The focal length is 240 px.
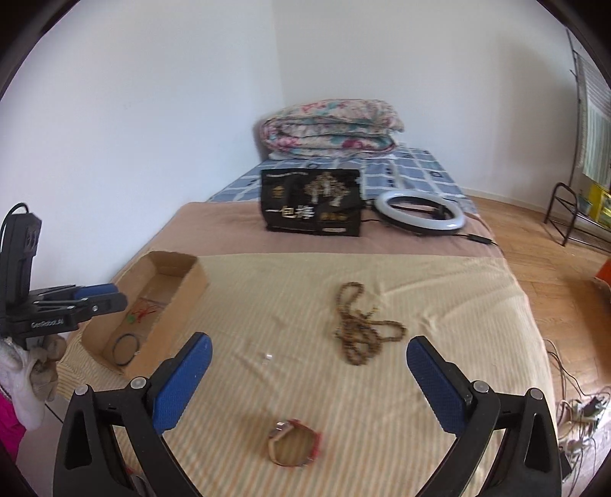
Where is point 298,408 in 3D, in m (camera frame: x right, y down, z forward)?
(-0.011, 0.172, 0.248)

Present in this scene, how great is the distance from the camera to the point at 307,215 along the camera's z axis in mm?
524

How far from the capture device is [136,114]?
0.458 m

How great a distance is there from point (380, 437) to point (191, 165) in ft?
3.143

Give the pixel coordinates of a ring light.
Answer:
[417,211]

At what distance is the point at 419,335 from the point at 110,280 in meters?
0.747

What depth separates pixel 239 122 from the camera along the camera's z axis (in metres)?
0.989

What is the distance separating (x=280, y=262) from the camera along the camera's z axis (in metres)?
0.468

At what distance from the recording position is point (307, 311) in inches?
14.42

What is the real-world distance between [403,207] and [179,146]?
77.8 cm

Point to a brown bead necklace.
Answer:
(359,328)

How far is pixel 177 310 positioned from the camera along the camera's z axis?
34.1 centimetres

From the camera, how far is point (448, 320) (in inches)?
12.37

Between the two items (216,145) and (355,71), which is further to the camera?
(355,71)

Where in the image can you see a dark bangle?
(125, 349)

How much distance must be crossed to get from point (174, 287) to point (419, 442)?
19.42 inches

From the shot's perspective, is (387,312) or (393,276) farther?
(393,276)

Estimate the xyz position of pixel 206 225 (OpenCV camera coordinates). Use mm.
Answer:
(-294, -119, 640)

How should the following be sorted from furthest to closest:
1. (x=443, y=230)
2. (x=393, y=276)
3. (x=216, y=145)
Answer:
(x=216, y=145), (x=443, y=230), (x=393, y=276)

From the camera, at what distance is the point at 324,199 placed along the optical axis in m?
0.502
